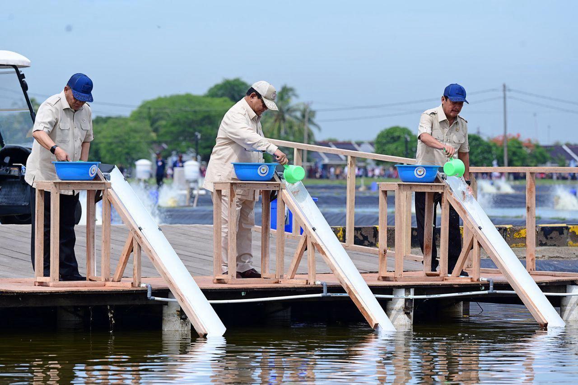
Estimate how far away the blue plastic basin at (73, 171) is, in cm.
1512.5
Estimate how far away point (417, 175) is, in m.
17.266
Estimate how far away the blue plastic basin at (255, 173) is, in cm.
1620.3
